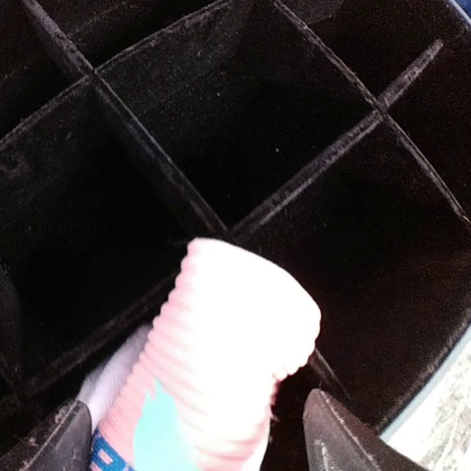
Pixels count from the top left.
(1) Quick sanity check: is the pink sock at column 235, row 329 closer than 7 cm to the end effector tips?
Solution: Yes
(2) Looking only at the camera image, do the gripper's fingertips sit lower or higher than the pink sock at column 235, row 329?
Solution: Lower
